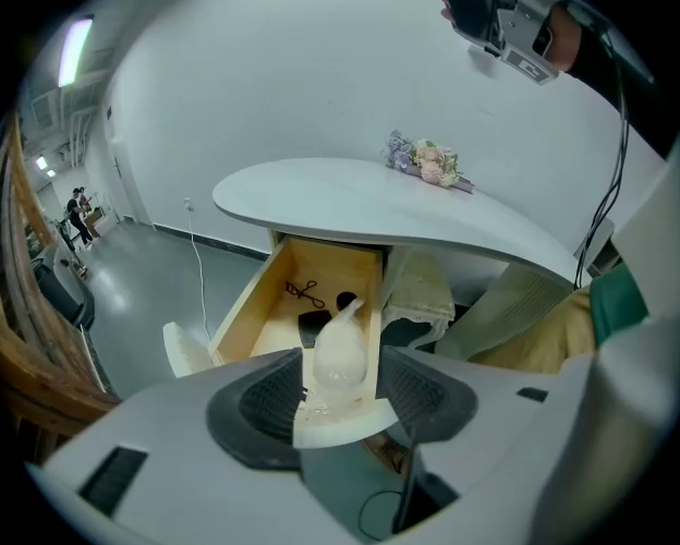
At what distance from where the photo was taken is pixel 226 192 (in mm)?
221

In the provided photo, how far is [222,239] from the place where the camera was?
1.125m

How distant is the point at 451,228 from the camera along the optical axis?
0.189m

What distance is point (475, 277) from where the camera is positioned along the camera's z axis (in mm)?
749

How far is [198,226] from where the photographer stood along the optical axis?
43.58 inches

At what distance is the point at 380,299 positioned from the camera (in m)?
0.257

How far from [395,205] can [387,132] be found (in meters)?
0.509

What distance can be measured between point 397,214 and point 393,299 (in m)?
0.380

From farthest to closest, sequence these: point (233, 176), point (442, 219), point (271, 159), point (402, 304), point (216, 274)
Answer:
point (216, 274), point (271, 159), point (402, 304), point (233, 176), point (442, 219)

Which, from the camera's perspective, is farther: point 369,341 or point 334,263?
point 334,263

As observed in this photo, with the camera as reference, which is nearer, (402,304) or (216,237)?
(402,304)

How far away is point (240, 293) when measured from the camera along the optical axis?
0.963 metres

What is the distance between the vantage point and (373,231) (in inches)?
6.19

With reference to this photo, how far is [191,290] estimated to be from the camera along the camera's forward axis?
0.916 metres

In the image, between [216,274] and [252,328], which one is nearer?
[252,328]

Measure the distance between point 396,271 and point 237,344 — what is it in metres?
0.350

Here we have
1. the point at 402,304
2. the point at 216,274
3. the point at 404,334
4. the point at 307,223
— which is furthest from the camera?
the point at 216,274

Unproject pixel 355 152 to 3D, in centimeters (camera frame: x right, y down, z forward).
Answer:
(6.3, -48.0, 56.4)

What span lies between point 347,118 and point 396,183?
431mm

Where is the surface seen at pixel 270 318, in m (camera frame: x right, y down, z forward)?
(-0.143, 0.096, 0.319)

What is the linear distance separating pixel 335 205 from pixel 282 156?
0.681 m

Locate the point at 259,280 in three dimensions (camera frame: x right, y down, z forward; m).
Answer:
(-0.140, 0.014, 0.270)

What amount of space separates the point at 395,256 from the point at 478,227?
0.533ft
